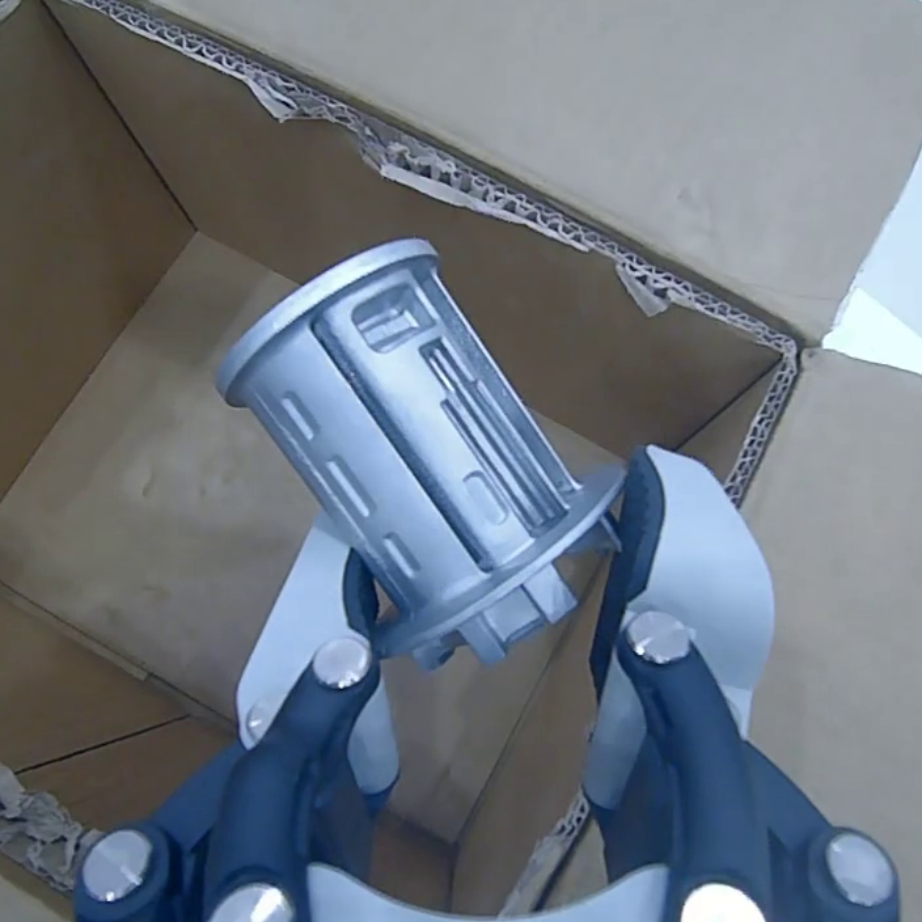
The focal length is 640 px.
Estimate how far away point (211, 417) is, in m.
0.33
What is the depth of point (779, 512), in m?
0.18
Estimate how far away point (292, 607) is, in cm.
10.0
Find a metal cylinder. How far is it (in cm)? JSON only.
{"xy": [368, 375], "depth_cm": 9.5}
